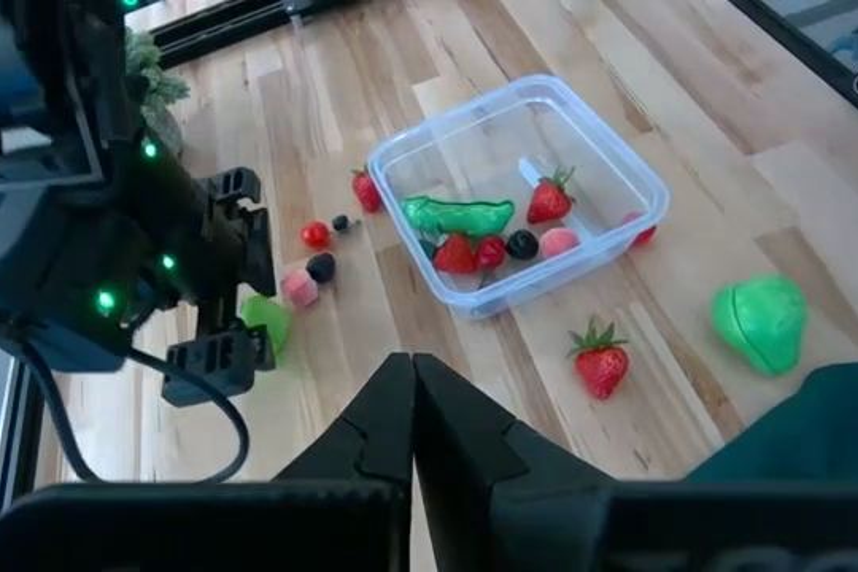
Prompt: How far off is the red strawberry at (363, 185) from the hand's fingertips? No need to be exact. Tell me briefly.
Response: The Euclidean distance from the gripper fingertips to the red strawberry at (363, 185) is 37 centimetres.

Prompt: Operator question: is the green pod at (480, 220) to the gripper's left in this view?
Response: No.

Prompt: What is the depth gap between the gripper fingertips and the green pod at (480, 220), along the approach direction only? No need to be exact. Tell me briefly.
Response: The gripper's remaining advance to be level with the green pod at (480, 220) is 31 centimetres.

